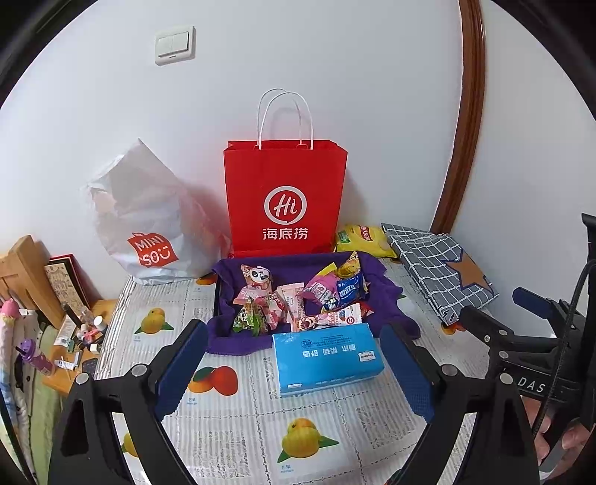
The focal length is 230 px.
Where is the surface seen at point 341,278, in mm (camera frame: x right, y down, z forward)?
(87, 35, 415)

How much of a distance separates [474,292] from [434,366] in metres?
0.55

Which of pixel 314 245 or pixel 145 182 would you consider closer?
pixel 145 182

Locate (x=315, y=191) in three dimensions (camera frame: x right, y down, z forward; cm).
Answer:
(4.1, -13.1, 42.9)

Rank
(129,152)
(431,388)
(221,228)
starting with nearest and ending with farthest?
(431,388) < (129,152) < (221,228)

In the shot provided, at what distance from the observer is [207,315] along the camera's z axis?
408mm

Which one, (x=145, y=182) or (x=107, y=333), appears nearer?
(x=145, y=182)

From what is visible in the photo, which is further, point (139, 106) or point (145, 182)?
point (139, 106)

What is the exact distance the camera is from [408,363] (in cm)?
8.1

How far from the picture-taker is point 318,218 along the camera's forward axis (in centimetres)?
46.7

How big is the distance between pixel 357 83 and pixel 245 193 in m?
0.37

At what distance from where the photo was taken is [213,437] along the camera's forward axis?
23.3 cm

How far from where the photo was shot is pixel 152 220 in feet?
1.12

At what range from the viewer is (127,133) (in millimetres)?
361

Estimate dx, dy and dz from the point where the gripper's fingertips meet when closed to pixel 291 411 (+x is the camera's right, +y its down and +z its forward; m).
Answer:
(-0.003, 0.186, 0.149)

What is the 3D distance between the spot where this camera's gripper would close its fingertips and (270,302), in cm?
26.0

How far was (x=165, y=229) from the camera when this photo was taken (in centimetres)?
36.5

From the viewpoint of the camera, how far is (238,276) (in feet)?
1.59

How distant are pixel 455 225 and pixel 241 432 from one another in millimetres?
822

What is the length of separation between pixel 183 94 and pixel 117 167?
0.24 meters

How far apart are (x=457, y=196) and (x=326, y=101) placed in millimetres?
518

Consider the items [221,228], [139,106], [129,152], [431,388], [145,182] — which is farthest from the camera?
[221,228]

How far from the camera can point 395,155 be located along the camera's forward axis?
1.767 feet

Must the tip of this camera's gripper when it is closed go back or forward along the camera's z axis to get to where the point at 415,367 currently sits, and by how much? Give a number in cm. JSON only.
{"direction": "back", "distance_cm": 5.6}

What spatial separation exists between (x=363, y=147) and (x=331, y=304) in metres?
0.40

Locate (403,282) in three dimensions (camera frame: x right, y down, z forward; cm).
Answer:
(26.6, 5.6, 50.9)

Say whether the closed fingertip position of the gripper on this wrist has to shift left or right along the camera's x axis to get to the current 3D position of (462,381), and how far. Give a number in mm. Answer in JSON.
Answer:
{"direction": "right", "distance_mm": 62}
